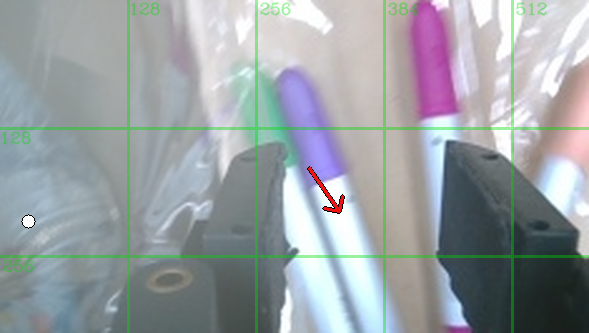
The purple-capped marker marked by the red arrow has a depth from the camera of 0.209 m.
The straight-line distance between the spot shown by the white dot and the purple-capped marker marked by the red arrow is 0.148 m.
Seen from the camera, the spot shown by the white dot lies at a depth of 0.257 m.
